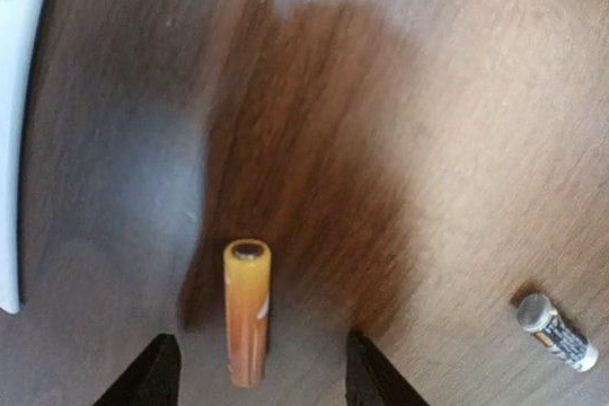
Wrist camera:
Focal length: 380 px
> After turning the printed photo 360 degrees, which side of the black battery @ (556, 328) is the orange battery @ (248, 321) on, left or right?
Left.
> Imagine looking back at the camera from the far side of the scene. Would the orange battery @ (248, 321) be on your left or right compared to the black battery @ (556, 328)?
Right.
